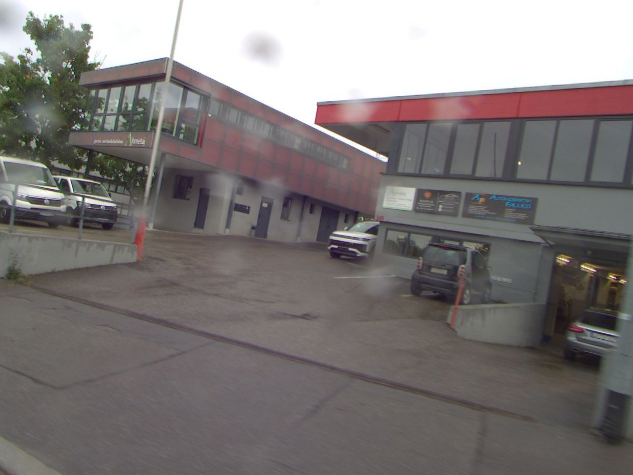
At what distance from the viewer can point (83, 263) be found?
9141 mm

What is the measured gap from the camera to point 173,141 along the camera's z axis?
2047 centimetres

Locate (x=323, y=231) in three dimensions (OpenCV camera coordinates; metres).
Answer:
(0.36, -0.40, 31.01)

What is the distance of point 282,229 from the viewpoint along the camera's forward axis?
27.9 m

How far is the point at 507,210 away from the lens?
16307 millimetres

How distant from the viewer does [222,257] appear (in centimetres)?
1531

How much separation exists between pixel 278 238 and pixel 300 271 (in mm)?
12354

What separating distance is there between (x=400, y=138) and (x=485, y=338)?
9170mm

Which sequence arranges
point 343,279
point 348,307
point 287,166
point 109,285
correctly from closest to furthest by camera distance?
point 109,285, point 348,307, point 343,279, point 287,166

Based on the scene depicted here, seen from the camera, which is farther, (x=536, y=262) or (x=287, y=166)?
(x=287, y=166)

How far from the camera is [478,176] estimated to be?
18472 mm

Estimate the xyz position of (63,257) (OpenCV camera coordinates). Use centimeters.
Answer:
(-471, 37, 867)

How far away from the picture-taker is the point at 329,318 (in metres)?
8.89

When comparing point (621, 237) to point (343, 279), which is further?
point (343, 279)

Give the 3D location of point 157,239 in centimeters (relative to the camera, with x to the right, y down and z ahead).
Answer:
(-591, 8, 1775)

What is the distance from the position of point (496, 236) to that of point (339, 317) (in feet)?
30.1

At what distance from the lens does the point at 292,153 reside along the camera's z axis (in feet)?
87.6

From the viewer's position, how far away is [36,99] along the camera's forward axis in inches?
1102

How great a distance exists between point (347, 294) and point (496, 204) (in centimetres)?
677

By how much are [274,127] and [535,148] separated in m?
11.8

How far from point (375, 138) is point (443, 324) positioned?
1561cm

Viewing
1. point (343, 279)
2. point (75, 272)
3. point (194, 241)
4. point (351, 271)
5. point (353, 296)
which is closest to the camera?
point (75, 272)

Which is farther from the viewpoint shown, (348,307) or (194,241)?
(194,241)
